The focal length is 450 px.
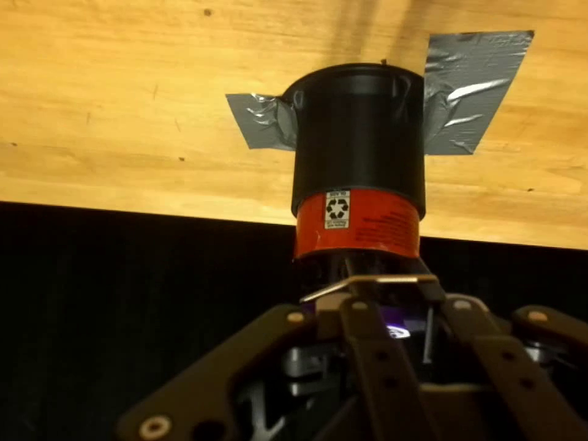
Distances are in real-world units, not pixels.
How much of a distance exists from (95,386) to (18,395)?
5.16 inches

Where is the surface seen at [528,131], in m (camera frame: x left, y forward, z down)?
(-0.160, 0.302, -0.060)

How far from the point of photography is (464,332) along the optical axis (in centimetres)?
11.2

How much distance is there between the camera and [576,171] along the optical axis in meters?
0.35

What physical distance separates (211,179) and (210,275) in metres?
0.43

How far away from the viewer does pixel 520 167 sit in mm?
352

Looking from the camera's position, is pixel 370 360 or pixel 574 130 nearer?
pixel 370 360

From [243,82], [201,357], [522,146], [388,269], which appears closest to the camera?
[388,269]

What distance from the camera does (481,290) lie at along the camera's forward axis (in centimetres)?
81.6

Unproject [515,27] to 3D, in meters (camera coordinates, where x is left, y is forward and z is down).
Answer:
(-0.106, 0.214, -0.093)

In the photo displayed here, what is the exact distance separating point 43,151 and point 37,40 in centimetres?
15.8

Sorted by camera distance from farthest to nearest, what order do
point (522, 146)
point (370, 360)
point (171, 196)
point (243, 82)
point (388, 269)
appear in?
point (171, 196)
point (522, 146)
point (243, 82)
point (388, 269)
point (370, 360)

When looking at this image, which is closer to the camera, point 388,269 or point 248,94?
point 388,269

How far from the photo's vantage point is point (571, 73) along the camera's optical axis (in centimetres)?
24.2

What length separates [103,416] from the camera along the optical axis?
2.493ft

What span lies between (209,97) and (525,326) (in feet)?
0.76

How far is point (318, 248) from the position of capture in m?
0.24

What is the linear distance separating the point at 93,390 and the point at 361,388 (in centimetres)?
81.2

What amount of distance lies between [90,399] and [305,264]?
0.69 meters

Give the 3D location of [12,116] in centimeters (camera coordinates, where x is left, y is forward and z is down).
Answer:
(20.3, 33.0, -7.6)

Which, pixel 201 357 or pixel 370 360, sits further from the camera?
pixel 201 357

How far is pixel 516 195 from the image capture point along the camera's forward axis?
0.41m

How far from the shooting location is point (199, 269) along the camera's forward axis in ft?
2.69
